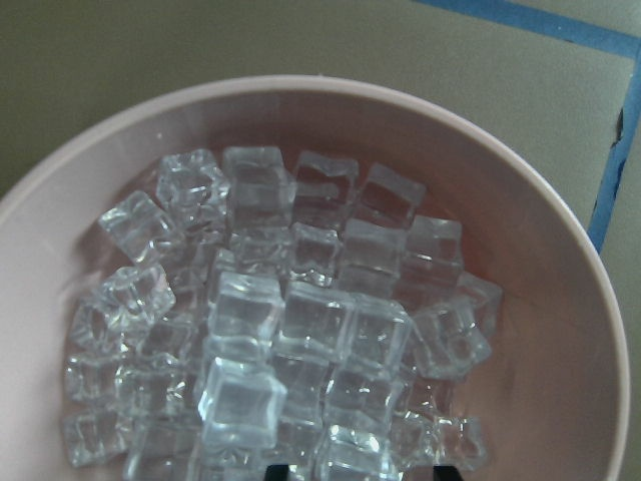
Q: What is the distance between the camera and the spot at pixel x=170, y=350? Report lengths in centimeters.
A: 17.2 centimeters
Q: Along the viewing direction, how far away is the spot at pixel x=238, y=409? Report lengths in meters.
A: 0.158 meters
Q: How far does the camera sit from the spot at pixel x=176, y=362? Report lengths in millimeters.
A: 173 millimeters
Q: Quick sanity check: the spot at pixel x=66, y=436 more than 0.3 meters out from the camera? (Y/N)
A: N
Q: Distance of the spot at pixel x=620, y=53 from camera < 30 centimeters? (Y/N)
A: Y
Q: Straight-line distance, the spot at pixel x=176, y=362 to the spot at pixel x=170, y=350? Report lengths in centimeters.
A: 0.5 centimeters
